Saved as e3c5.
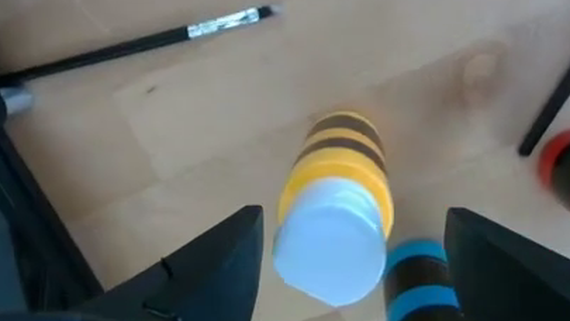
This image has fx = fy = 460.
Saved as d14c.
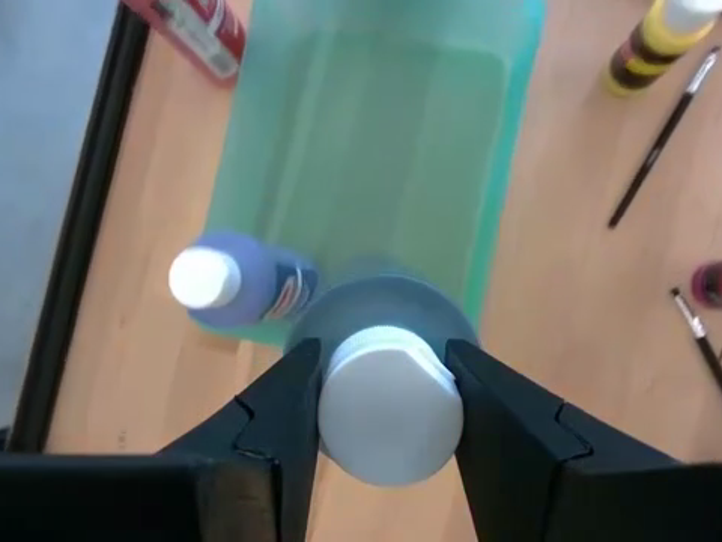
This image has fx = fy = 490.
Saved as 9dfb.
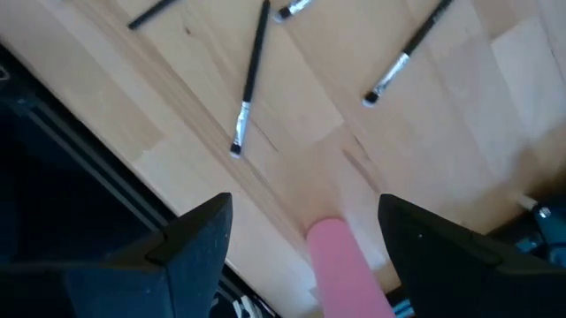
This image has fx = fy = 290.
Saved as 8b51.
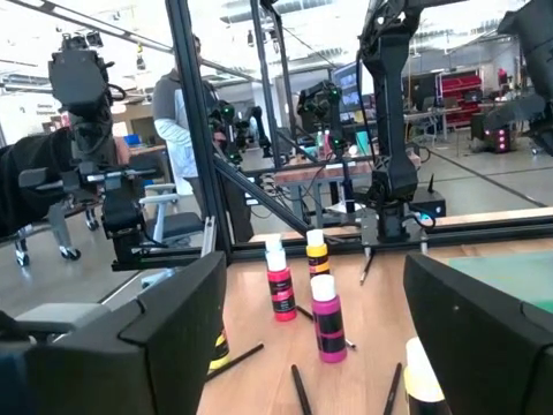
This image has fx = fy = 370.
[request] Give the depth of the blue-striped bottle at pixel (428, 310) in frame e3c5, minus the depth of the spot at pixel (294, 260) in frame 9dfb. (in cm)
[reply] -15.8
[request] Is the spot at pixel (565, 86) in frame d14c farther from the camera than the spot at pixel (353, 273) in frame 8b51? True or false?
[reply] False.
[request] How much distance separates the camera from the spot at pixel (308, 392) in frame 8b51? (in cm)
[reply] 39.7
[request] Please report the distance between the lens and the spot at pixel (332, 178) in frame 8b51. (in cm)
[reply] 198.2
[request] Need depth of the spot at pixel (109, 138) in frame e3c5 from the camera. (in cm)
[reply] 21.4
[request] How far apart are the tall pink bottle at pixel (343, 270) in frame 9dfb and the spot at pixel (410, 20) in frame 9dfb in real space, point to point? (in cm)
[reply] 21.6
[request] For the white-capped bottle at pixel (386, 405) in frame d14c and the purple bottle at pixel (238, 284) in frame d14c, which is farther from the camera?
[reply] purple bottle
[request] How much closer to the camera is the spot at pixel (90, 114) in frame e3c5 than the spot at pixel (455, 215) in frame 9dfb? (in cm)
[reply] 9.8
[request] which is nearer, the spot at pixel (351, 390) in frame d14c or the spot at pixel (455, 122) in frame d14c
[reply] spot at pixel (351, 390) in frame d14c
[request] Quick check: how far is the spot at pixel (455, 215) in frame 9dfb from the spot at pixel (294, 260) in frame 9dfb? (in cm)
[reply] 18.1
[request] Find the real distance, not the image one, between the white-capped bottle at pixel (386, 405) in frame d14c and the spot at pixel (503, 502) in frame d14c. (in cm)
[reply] 2.4
